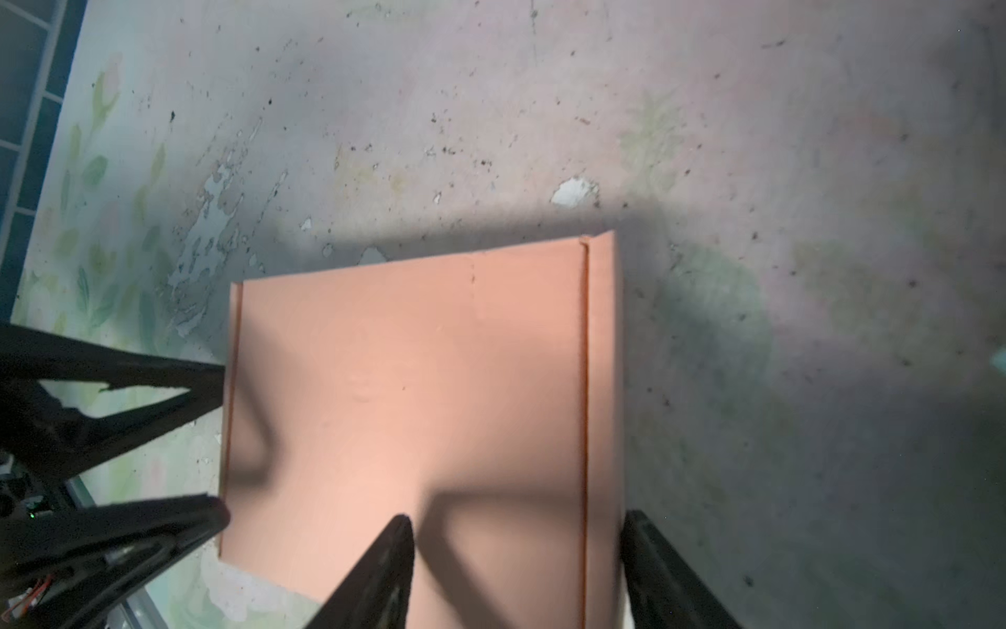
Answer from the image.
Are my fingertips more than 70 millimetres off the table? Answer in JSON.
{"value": false}

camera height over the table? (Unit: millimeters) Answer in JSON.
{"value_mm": 127}

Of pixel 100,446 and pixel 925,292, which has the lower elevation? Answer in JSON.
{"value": "pixel 925,292"}

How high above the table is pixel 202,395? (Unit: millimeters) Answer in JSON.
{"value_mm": 44}

